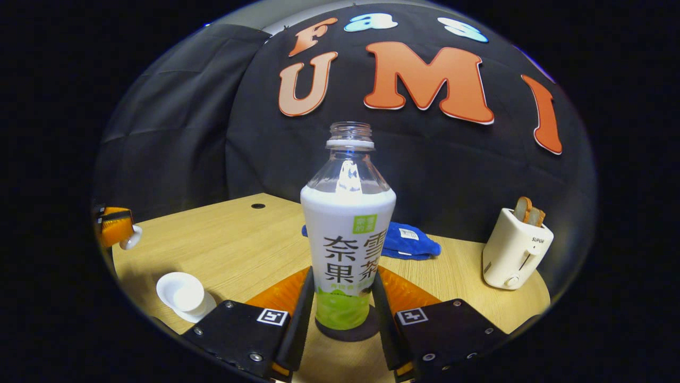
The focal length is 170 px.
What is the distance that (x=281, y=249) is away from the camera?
34.6 cm

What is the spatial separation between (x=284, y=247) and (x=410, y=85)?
55.4cm

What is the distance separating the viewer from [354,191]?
0.285 feet

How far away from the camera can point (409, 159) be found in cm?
40.3

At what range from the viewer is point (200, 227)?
37.2 cm

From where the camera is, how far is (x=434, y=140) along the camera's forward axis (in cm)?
35.3

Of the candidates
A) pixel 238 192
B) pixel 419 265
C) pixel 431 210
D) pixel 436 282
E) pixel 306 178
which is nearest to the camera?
pixel 436 282

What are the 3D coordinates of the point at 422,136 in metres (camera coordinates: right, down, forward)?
(0.201, -0.166, 0.367)

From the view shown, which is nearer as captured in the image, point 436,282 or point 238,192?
point 436,282

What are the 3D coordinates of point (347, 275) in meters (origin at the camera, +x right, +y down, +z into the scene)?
(0.004, 0.058, 0.099)

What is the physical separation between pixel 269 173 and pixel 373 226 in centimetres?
69.6

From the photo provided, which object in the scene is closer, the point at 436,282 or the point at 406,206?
the point at 436,282

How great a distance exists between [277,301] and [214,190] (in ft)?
3.189

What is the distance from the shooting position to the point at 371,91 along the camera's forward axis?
38.6 centimetres

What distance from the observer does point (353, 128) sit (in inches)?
3.70

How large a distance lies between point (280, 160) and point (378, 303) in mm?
650

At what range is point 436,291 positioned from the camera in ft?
0.762

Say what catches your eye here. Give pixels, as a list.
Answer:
- dark round coaster (345, 335)
